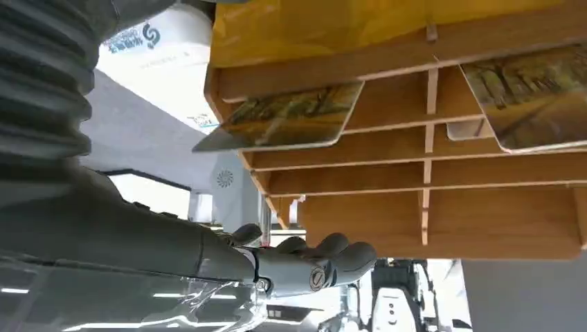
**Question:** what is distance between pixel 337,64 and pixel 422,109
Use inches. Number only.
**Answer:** 1.8

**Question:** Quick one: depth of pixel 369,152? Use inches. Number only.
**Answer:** 6.6

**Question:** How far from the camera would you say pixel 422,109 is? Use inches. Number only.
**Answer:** 5.6

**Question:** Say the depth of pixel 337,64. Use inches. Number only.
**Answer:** 5.4

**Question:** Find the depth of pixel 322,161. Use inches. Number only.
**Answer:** 6.9

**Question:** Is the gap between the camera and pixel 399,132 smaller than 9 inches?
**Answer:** Yes.

